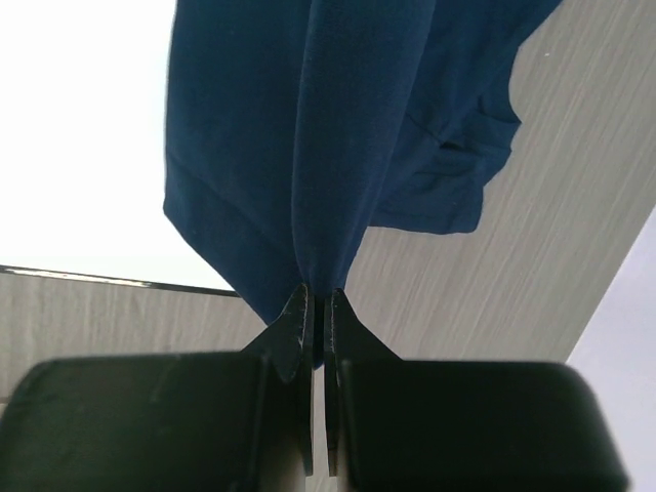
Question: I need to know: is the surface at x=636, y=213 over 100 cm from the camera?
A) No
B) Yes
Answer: A

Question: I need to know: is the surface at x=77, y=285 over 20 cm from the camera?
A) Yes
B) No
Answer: A

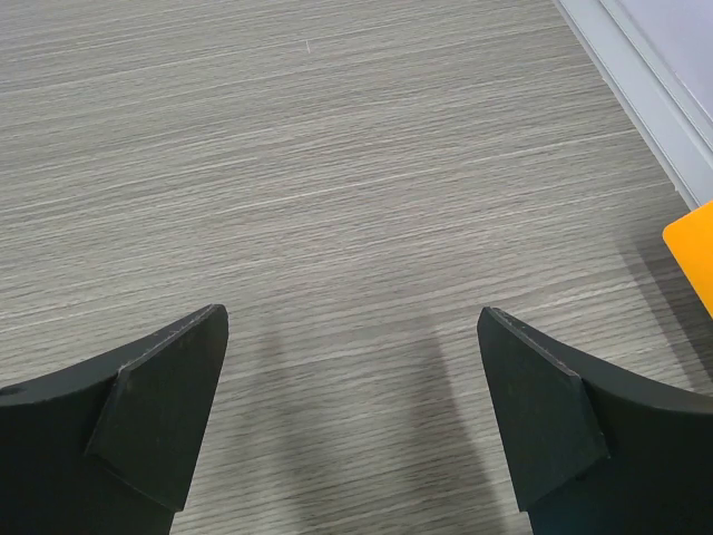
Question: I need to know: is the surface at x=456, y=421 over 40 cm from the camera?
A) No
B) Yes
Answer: A

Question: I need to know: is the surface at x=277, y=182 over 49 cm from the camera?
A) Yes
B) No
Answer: B

